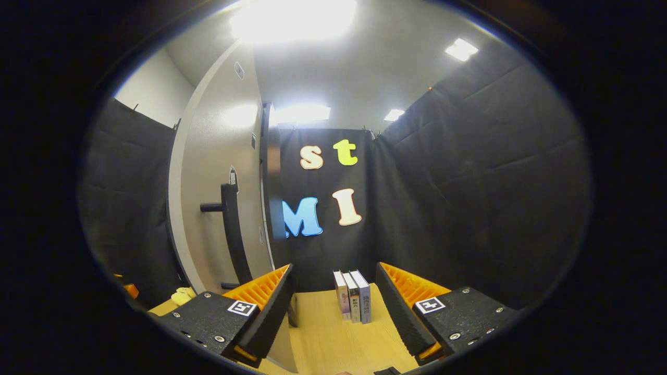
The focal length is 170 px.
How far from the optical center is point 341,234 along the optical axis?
3.436ft

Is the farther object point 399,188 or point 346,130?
point 346,130

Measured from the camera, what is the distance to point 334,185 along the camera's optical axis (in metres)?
1.16

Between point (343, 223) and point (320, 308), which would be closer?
point (320, 308)

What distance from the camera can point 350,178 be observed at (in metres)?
1.20

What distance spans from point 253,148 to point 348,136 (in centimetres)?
112.5

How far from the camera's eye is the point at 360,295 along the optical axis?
1.467 ft

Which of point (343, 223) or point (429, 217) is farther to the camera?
point (343, 223)

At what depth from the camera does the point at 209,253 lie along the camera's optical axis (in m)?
0.15

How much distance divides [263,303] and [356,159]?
4.181 feet

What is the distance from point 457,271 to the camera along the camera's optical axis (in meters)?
0.53

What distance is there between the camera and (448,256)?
0.60 m

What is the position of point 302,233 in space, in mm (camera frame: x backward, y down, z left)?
(-1025, 303, 200)

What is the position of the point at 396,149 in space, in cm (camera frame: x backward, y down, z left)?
(-105.3, -32.8, -42.8)

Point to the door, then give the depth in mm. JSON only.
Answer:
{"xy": [216, 198], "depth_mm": 188}

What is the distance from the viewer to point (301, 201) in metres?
1.09

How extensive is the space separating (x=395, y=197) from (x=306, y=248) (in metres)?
0.68

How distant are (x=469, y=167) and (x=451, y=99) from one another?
1.371 ft
